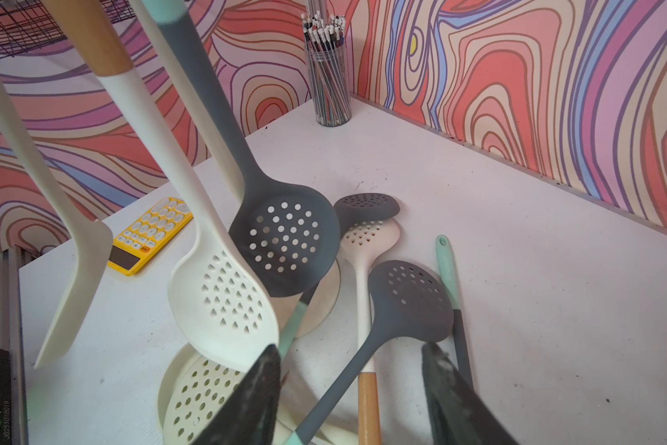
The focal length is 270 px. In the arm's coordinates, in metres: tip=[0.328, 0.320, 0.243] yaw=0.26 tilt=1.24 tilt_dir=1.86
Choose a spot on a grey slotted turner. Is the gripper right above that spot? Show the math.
Grey slotted turner: pixel (413, 307)
Spot straight below the gripper: (363, 433)
Gap right in the image ≈ 0.055 m
Gap up in the image ≈ 0.095 m
Image right, in the arm's axes = (cos(yaw), sin(yaw)) = (cos(0.26), sin(0.26)) = (0.966, 0.257)
Image up, in the arm's axes = (-sin(yaw), cos(yaw)) = (-0.257, 0.966)
Move = gap right * image right + gap up * image up = 0.055 * (0.966, 0.257) + 0.095 * (-0.257, 0.966) = (0.029, 0.106) m
Target = tip + move = (0.328, 0.320) + (0.029, 0.106) = (0.357, 0.426) m
Distance to move = sqrt(0.029^2 + 0.106^2) = 0.110 m
Lined up (within 0.02 m)? 0.110 >= 0.02, so no
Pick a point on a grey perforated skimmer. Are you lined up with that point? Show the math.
Grey perforated skimmer: pixel (363, 206)
Spot straight below the gripper: (363, 433)
Gap right in the image ≈ 0.005 m
Gap up in the image ≈ 0.234 m
Image right, in the arm's axes = (cos(yaw), sin(yaw)) = (cos(0.26), sin(0.26)) = (0.966, 0.257)
Image up, in the arm's axes = (-sin(yaw), cos(yaw)) = (-0.257, 0.966)
Move = gap right * image right + gap up * image up = 0.005 * (0.966, 0.257) + 0.234 * (-0.257, 0.966) = (-0.055, 0.227) m
Target = tip + move = (0.328, 0.320) + (-0.055, 0.227) = (0.273, 0.547) m
Distance to move = sqrt((-0.055)^2 + 0.227^2) = 0.234 m
Lined up (within 0.02 m)? 0.234 >= 0.02, so no
